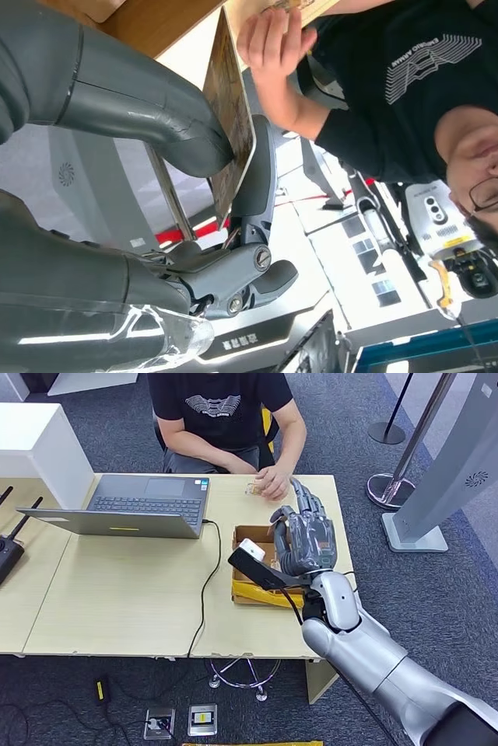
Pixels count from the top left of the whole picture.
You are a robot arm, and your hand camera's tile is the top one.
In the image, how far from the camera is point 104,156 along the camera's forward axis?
1.292 meters

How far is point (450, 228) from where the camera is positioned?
1623 mm

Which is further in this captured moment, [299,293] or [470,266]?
[299,293]

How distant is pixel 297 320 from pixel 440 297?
4039 millimetres

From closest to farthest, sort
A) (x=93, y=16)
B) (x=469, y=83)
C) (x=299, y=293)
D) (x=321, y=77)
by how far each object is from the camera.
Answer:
(x=93, y=16)
(x=469, y=83)
(x=321, y=77)
(x=299, y=293)

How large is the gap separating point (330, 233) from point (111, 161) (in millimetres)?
5307

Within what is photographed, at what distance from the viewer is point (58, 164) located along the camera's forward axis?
1.264 m

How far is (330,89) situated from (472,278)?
129.4 cm

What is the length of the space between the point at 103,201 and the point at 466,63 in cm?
111.8

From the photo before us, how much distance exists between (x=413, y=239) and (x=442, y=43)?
1242mm

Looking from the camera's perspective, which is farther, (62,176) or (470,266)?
(470,266)

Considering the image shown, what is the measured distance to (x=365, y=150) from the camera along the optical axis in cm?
79.2

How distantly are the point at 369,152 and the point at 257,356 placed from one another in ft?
18.387

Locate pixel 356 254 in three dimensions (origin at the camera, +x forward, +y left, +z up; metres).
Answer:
(5.893, -1.846, -1.177)

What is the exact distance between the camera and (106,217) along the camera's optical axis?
1.164 m

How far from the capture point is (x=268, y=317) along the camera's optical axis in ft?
18.514

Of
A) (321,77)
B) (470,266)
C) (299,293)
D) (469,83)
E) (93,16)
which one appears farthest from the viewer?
(299,293)

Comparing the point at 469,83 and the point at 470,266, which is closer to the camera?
the point at 469,83

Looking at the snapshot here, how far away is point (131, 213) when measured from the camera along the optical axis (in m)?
1.262

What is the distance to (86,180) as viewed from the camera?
118.1 cm

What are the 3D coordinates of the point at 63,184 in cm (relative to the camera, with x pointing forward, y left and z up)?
(124.8, 71.7, 0.8)

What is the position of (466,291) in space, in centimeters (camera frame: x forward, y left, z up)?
(178.3, -111.9, -54.4)

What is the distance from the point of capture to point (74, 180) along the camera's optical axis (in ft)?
3.982
